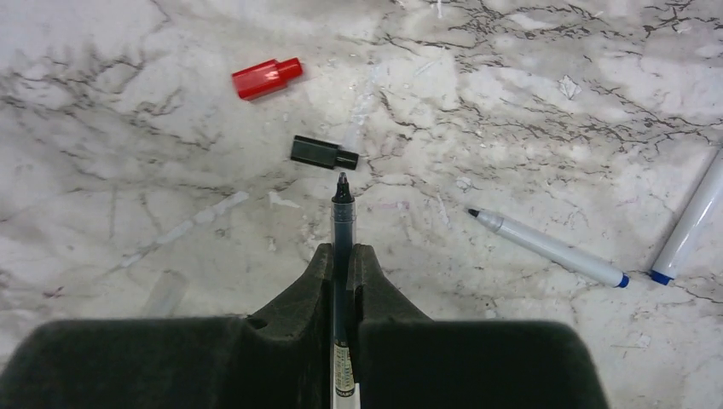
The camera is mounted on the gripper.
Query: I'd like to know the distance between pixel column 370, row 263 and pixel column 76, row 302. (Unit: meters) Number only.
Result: 0.209
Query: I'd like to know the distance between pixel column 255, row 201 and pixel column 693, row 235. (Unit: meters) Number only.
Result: 0.224
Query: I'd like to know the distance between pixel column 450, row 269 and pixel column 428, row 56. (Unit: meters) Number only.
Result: 0.111
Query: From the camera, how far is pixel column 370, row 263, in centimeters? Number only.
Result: 11.9
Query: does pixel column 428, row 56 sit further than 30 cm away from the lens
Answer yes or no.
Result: No.
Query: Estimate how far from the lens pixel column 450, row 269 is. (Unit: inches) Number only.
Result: 7.8
